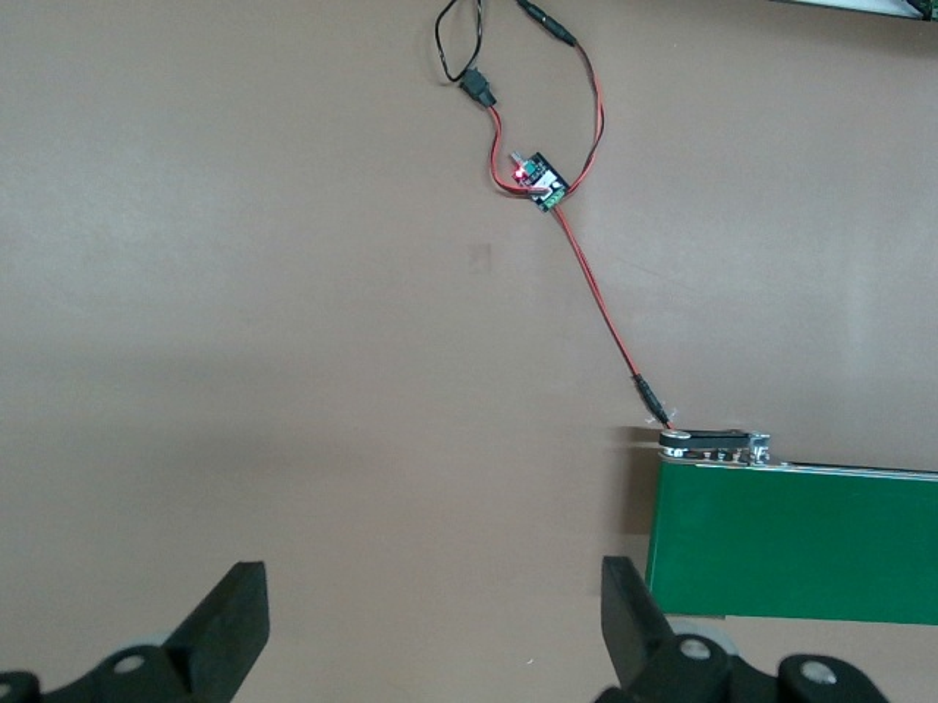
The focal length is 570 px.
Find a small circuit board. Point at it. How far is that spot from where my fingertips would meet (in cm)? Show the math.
Where the fingertips would meet: at (438, 572), depth ≈ 16.4 cm
Small circuit board: at (535, 172), depth ≈ 55.3 cm
Forward = object depth - fingertip depth = 55.3 - 16.4 = 38.9 cm
Right of the fingertips ≈ 7.1 cm
Down from the fingertips ≈ -24.3 cm
Distance = sqrt(forward^2 + right^2 + down^2) = sqrt(38.9^2 + 7.1^2 + (-24.3)^2) = 46.4 cm
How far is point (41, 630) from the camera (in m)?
0.580
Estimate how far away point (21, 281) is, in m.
0.543
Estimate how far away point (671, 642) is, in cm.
10.6
